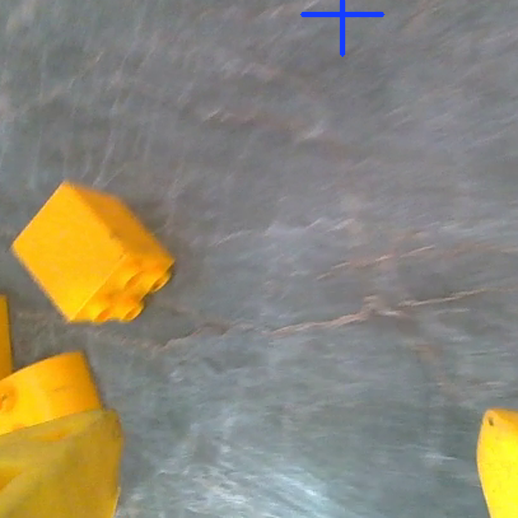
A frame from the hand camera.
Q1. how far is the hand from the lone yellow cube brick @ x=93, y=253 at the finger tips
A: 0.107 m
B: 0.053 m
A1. A: 0.107 m

